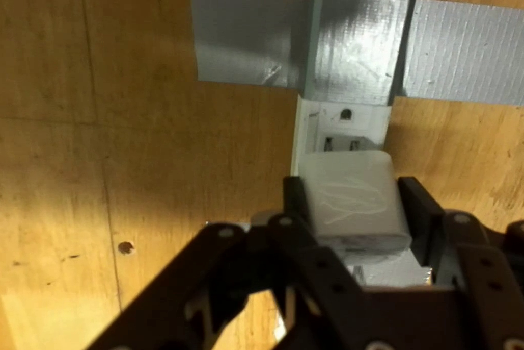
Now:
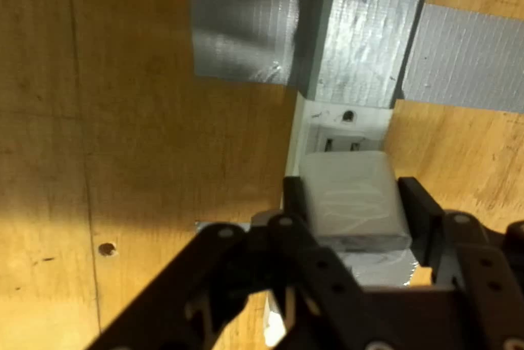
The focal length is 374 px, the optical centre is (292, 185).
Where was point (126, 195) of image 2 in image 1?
[141, 196]
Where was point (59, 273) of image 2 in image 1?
[84, 269]
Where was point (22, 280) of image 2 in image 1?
[52, 276]
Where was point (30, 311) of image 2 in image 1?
[60, 306]
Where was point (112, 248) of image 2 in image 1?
[130, 246]
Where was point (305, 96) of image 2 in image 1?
[302, 96]
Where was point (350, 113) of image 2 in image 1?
[347, 111]
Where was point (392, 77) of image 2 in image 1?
[388, 74]
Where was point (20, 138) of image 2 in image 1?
[45, 144]
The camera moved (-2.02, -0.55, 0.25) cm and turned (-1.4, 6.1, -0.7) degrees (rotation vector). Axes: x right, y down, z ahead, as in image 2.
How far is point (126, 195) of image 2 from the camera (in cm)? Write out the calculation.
Match in image 1: (141, 196)
Lens distortion: small
Corrected for the turn = (141, 196) rotated by (1.4, -6.1, 0.7) degrees = (92, 185)
Disparity in x = 92 - 126 = -34 px
Pixels from centre = 92 - 292 = -200 px
Depth = (focal length * move right - pixels from centre * move ahead) / disparity = (374 * (-2.02) - (-200) * 0.25) / (-34) = (-755.48 - (-50)) / (-34) = -705.48 / (-34) = 20.7 cm
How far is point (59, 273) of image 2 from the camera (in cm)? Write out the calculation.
Match in image 1: (84, 269)
Lens distortion: small
Corrected for the turn = (84, 269) rotated by (1.4, -6.1, 0.7) degrees = (29, 262)
Disparity in x = 29 - 59 = -30 px
Pixels from centre = 29 - 292 = -263 px
Depth = (focal length * move right - pixels from centre * move ahead) / disparity = (374 * (-2.02) - (-263) * 0.25) / (-30) = (-755.48 - (-65.75)) / (-30) = -689.73 / (-30) = 23.0 cm
